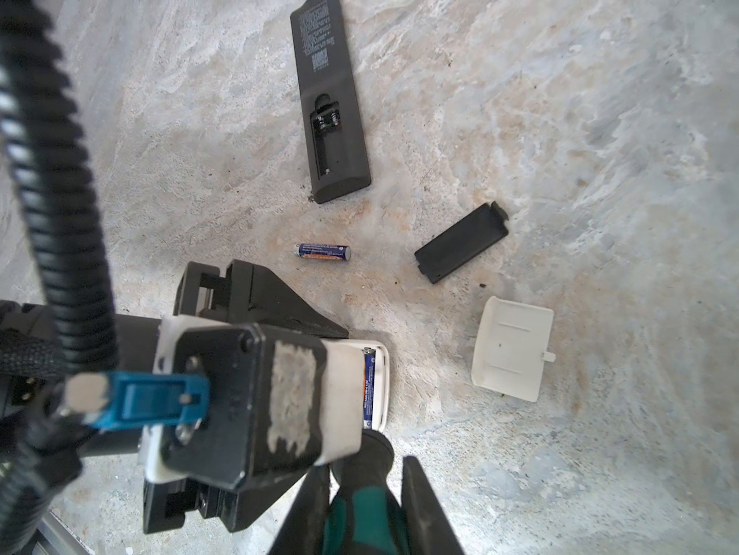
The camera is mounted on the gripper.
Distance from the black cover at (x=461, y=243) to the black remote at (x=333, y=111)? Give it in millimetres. 134
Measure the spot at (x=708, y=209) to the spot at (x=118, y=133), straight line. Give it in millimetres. 508
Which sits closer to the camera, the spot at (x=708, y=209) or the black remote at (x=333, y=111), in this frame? spot at (x=708, y=209)
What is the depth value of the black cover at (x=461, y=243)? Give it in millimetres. 201
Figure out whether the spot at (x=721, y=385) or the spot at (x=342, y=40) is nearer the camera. spot at (x=721, y=385)
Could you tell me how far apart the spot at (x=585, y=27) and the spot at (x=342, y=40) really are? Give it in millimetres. 167
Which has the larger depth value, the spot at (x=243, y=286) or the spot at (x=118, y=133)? spot at (x=118, y=133)
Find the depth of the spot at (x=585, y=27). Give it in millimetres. 210
